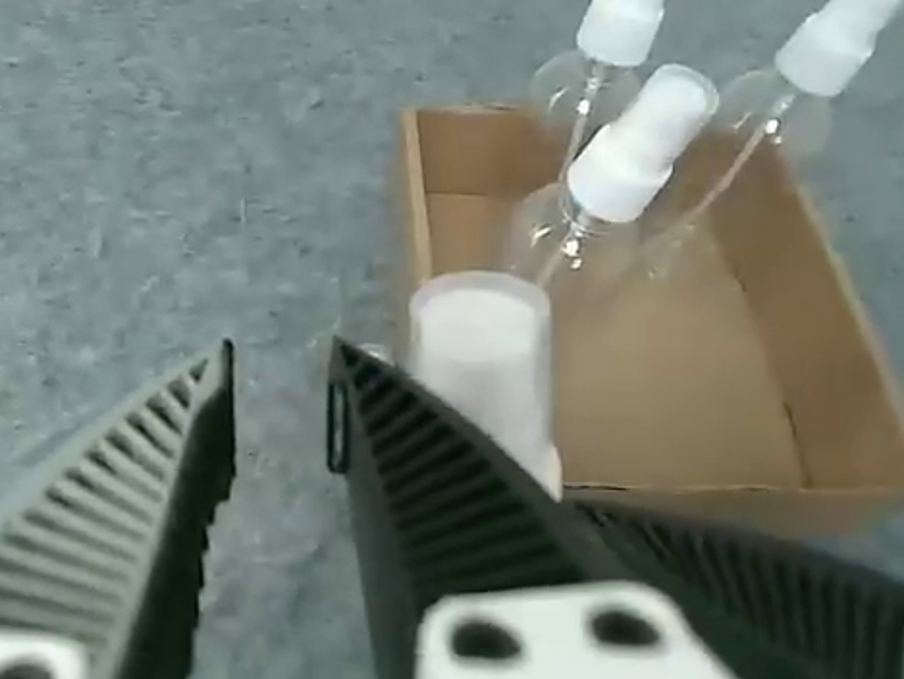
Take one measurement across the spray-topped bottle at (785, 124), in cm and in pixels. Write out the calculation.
Physical span ≈ 3.6 cm
Edge pixels: (741, 77), (812, 153)
Span in pixels = √((812 − 741)² + (153 − 77)²) = 104 px
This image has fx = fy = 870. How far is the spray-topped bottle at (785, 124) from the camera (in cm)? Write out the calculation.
Distance from the camera = focal length × physical span / span in pixels = 870 × 3.6 / 104 = 30.1 cm
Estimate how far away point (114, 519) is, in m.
0.091
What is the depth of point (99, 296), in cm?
34.4
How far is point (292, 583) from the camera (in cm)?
28.2
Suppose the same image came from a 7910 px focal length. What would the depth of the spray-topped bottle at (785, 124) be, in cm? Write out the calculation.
Distance from the camera = focal length × physical span / span in pixels = 7910 × 3.6 / 104 = 273.8 cm
